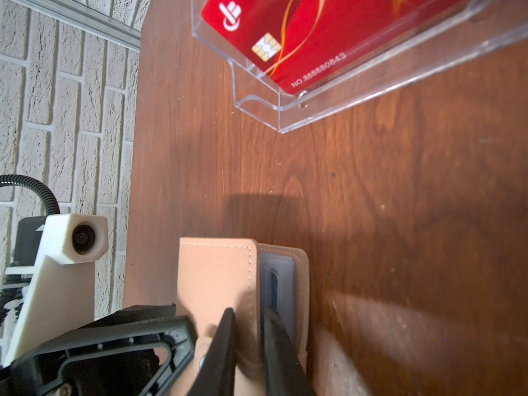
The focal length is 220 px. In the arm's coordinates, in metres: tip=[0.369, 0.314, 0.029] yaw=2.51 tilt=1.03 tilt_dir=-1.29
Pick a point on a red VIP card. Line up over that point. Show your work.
Red VIP card: at (301, 39)
Spot straight below the gripper: (287, 309)
Offset right in the image: about 0.029 m
Offset up in the image: about 0.103 m
Image right, in the arm's axes = (cos(yaw), sin(yaw)) = (cos(2.51), sin(2.51)) = (-0.807, 0.590)
Image up, in the arm's axes = (-sin(yaw), cos(yaw)) = (-0.590, -0.807)
Move = offset right * image right + offset up * image up = 0.029 * (-0.807, 0.590) + 0.103 * (-0.590, -0.807) = (-0.084, -0.066) m
Goal = tip + move = (0.369, 0.314) + (-0.084, -0.066) = (0.285, 0.248) m
Length of the move = sqrt((-0.084)^2 + (-0.066)^2) = 0.107 m
Lined up before the move (within 0.02 m)? 0.107 >= 0.02, so no
